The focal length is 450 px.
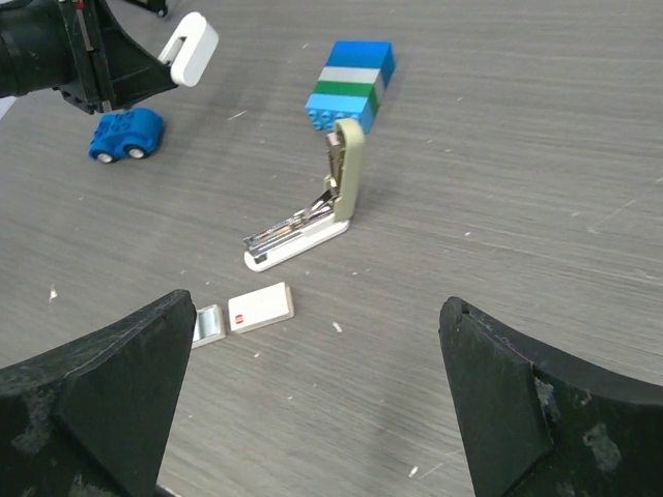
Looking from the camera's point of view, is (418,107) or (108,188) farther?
(108,188)

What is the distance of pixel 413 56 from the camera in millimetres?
491

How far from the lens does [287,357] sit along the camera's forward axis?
38.5 cm

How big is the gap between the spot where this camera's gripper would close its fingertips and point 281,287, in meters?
0.251

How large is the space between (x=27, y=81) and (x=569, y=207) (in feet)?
1.405

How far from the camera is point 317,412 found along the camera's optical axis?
358mm

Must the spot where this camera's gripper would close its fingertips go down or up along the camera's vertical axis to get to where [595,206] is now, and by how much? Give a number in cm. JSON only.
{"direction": "up", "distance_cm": 5.2}

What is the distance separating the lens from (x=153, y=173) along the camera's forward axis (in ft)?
1.738

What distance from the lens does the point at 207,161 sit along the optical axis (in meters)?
0.513

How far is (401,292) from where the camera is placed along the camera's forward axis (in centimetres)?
38.1

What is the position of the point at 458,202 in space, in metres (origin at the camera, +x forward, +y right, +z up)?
(0.402, 0.113, 0.041)

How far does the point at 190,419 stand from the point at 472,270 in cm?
27.3

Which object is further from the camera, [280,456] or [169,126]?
[169,126]

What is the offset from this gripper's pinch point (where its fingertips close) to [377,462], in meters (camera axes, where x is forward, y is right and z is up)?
(0.181, 0.040, -0.141)

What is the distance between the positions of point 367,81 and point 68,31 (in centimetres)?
26.3

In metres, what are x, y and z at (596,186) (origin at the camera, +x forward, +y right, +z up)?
(0.372, 0.219, 0.051)

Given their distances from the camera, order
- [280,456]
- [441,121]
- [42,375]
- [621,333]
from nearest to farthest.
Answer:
1. [42,375]
2. [621,333]
3. [280,456]
4. [441,121]

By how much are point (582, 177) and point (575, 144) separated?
35 millimetres

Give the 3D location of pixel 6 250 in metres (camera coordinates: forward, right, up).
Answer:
(0.548, -0.407, -0.002)

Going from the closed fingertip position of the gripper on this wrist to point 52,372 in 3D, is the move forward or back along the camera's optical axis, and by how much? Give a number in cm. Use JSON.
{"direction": "back", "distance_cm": 7.3}

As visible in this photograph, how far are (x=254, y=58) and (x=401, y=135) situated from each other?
0.242m

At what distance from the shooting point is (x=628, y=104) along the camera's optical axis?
39.6 cm

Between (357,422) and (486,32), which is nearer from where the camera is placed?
(357,422)

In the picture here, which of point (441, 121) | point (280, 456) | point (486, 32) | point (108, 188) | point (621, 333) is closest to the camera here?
point (621, 333)

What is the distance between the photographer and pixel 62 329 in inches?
18.44

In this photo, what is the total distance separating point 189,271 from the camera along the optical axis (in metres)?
0.453

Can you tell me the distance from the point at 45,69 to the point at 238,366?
0.277m
